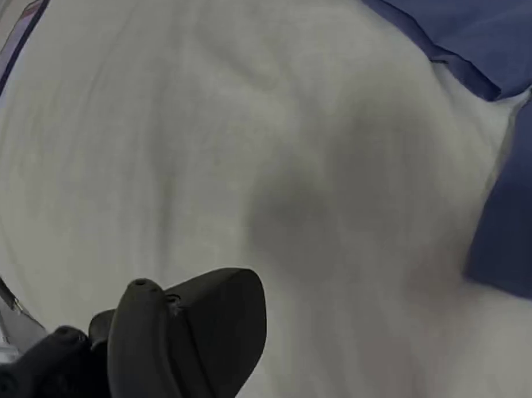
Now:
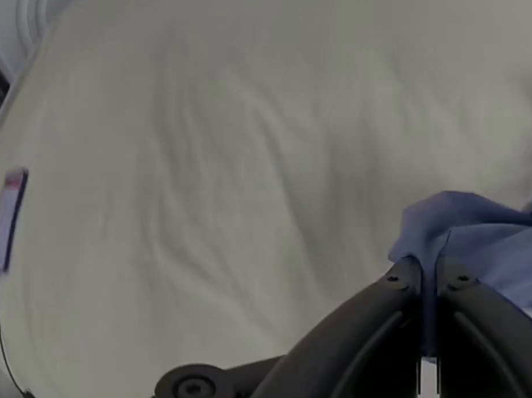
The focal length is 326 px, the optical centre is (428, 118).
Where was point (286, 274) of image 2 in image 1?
[379, 88]
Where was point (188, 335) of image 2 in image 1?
[199, 167]
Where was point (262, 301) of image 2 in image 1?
[333, 122]
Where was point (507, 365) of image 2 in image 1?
on the gripper
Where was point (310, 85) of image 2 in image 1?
out of view
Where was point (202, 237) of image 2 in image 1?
[258, 35]
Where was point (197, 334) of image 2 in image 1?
[214, 167]
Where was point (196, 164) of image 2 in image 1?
out of view
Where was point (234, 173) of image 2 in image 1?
out of view
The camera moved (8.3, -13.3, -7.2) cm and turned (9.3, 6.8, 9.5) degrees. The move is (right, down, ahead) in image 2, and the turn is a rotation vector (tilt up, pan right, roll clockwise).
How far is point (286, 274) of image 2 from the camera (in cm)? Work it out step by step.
Same point in image 1: (379, 88)
Lens distortion: too large to triangulate
Estimated depth ≈ 28.1 cm
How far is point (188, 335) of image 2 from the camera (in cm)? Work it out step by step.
Same point in image 1: (199, 167)
Lens distortion: too large to triangulate
Estimated depth ≈ 21.6 cm
